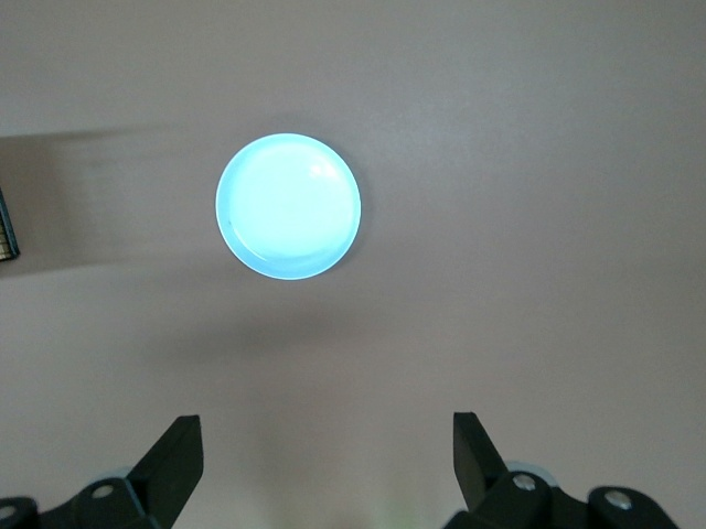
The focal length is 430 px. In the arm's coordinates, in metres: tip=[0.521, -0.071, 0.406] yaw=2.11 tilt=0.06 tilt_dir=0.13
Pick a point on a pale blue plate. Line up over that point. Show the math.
Pale blue plate: at (288, 197)
Going straight down, the gripper lands at: (351, 257)
Gap right in the picture ≈ -0.081 m
Gap up in the picture ≈ 0.081 m
Picture right, in the arm's axes = (cos(yaw), sin(yaw)) = (cos(2.11), sin(2.11)) = (-0.513, 0.858)
Picture up, in the arm's axes = (-sin(yaw), cos(yaw)) = (-0.858, -0.513)
Move = gap right × picture right + gap up × picture up = -0.081 × (-0.513, 0.858) + 0.081 × (-0.858, -0.513) = (-0.028, -0.111) m
New position = tip + move = (0.521, -0.071) + (-0.028, -0.111) = (0.493, -0.182) m
Distance to move = √((-0.028)² + (-0.111)²) = 0.114 m
Lined up already (within 0.02 m)? 0.114 ≥ 0.02, so no
